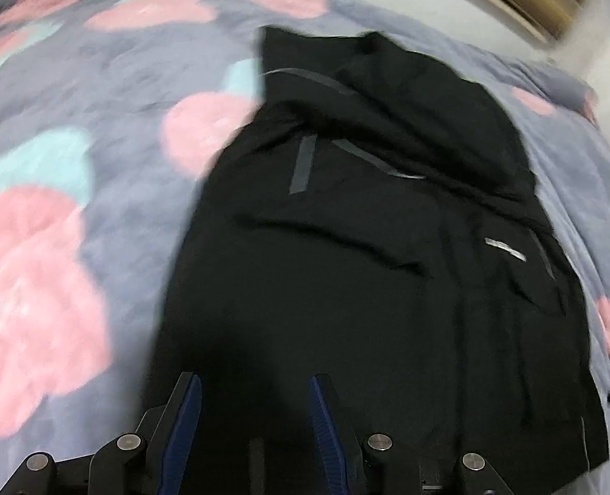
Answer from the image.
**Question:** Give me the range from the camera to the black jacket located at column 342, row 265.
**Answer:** Around 9.6 inches.

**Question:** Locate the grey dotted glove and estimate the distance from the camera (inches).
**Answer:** There isn't a grey dotted glove in this view.

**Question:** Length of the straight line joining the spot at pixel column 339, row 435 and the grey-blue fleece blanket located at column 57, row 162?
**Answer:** I'd say 12.6 inches.

